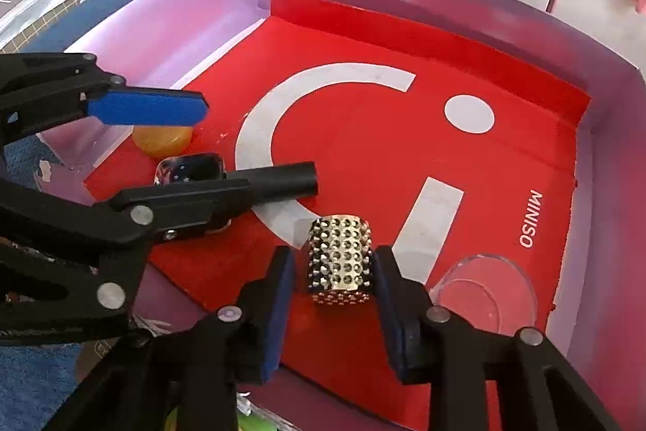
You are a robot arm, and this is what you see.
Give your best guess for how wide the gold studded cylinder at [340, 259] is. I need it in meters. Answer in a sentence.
A grasp on the gold studded cylinder at [340, 259] requires a jaw opening of about 0.02 meters.
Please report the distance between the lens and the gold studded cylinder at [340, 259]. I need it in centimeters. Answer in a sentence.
The distance from the camera to the gold studded cylinder at [340, 259] is 11 centimeters.
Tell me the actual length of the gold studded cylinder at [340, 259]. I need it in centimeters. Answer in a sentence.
In real life, the gold studded cylinder at [340, 259] is about 4 centimeters long.
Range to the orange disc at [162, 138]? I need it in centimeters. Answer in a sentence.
In this image, the depth of the orange disc at [162, 138] is roughly 16 centimeters.
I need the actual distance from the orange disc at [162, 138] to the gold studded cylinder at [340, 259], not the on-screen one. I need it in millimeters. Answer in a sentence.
The real-world distance between the orange disc at [162, 138] and the gold studded cylinder at [340, 259] is approximately 116 millimeters.
